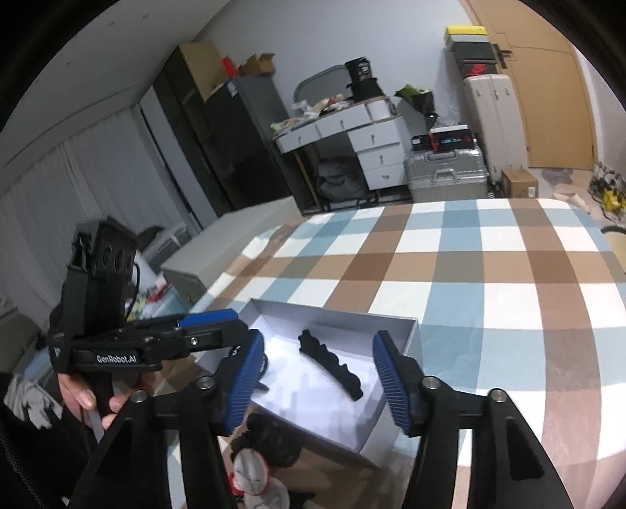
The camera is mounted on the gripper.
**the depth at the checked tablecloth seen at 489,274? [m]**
0.228

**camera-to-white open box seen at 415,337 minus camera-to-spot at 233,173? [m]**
-2.070

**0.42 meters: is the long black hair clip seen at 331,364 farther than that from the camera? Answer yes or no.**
No

